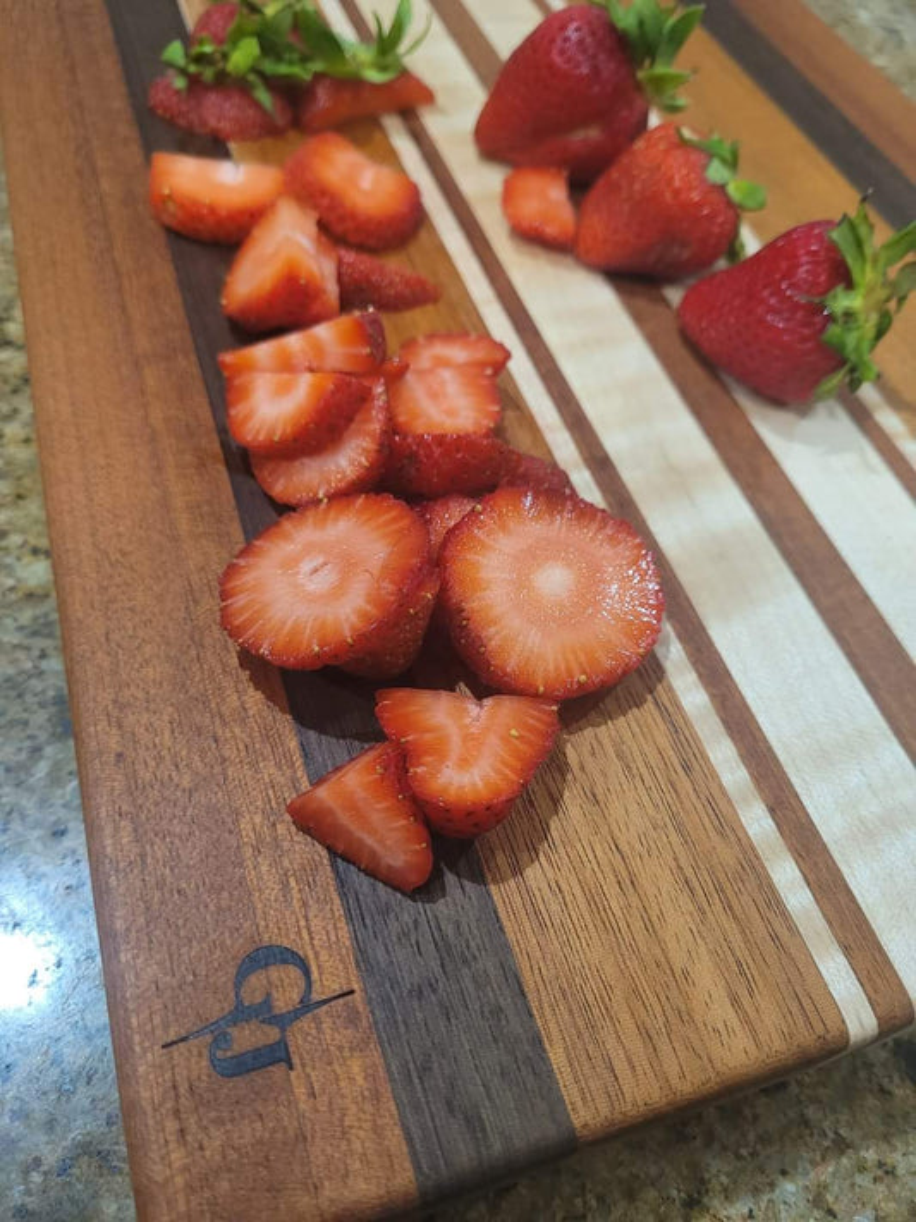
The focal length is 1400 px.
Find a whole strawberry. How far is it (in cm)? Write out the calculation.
Pixel: (803, 308)
Endpoints: (703, 353), (915, 250)
Apparent span = √((915 − 703)² + (353 − 250)²) = 236 px
Real span ≈ 4.7 cm
Depth = focal length × real span ÷ apparent span = 1400 × 4.7 ÷ 236 = 27.9 cm
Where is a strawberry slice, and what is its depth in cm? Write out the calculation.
Pixel: (549, 593)
Endpoints: (444, 543), (653, 643)
Apparent span = √((653 − 444)² + (643 − 543)²) = 232 px
Real span ≈ 3.9 cm
Depth = focal length × real span ÷ apparent span = 1400 × 3.9 ÷ 232 = 23.5 cm
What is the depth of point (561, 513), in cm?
24.5
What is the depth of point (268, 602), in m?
0.23
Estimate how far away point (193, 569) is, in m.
0.25
